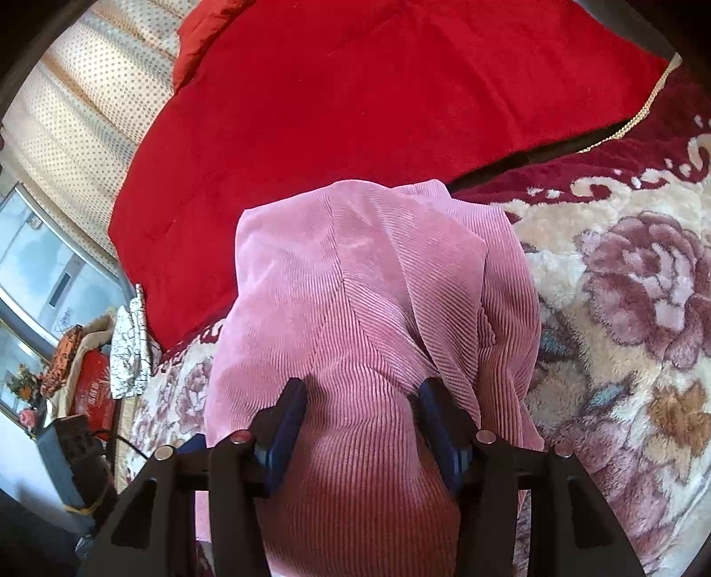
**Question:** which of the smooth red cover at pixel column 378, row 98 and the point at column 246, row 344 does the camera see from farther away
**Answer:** That's the smooth red cover at pixel column 378, row 98.

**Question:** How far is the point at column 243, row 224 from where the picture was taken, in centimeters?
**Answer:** It's 22.1 centimeters away.

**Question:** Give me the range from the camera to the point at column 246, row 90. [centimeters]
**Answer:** Maybe 30.9 centimeters.

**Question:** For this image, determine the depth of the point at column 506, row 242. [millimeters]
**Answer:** That's 123 millimeters.

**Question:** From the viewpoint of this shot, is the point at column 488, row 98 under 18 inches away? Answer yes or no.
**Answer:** yes

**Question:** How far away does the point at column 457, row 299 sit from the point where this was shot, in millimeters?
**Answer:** I'd estimate 114 millimeters.

